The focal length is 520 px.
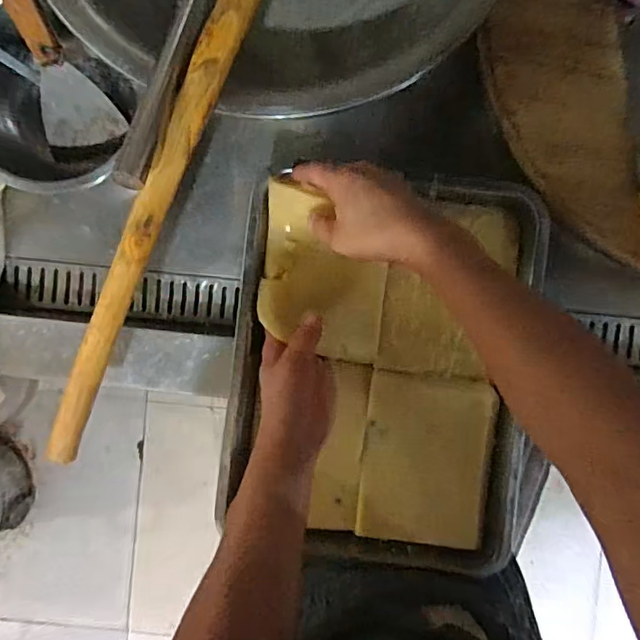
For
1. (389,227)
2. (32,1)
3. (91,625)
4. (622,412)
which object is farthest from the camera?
(91,625)

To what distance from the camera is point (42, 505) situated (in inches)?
58.01

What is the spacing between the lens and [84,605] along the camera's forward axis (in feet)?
5.194

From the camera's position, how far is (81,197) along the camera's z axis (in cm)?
58.7

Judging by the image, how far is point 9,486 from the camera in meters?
1.359

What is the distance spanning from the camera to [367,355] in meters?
0.516

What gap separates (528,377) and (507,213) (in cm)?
21.1

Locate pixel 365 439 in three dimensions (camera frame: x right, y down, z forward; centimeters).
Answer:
(4.8, 11.9, 53.6)

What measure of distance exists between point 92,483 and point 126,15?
1.250 m

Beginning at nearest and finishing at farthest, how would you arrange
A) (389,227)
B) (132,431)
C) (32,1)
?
1. (389,227)
2. (32,1)
3. (132,431)

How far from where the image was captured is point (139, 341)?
56.2cm

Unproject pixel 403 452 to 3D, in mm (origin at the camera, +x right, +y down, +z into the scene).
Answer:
(85, 131, 533)

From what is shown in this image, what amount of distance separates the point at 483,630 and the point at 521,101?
1.547 ft

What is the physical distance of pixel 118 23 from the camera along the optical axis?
495 millimetres

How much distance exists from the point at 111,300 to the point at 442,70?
0.422m

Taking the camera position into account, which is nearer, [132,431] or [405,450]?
[405,450]

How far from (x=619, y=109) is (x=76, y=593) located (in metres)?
1.753

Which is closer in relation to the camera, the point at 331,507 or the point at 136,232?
the point at 136,232

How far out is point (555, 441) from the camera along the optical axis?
1.102 ft

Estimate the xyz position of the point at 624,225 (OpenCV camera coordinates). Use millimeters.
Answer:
(296, -93, 485)

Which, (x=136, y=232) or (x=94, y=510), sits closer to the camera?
(x=136, y=232)

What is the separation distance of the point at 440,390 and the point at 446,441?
5.1 cm

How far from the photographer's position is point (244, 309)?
19.77 inches
